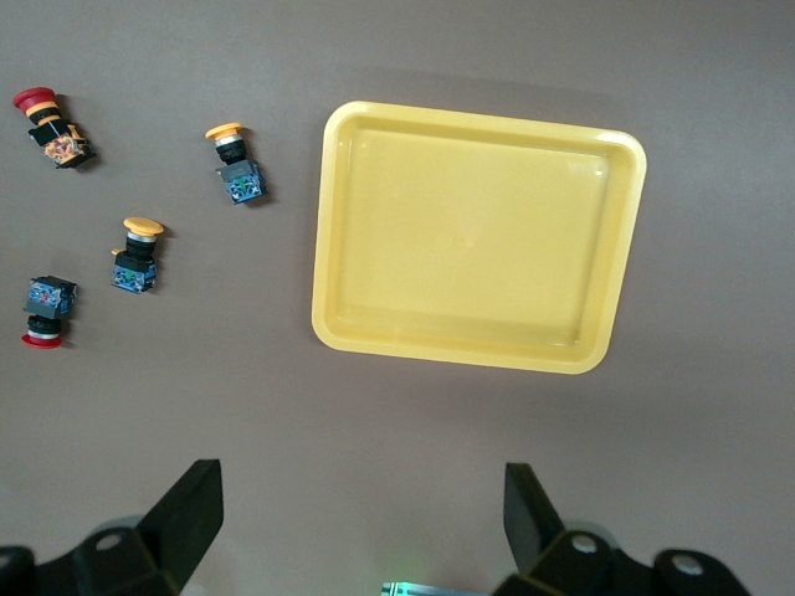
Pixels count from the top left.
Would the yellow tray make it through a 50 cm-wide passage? Yes
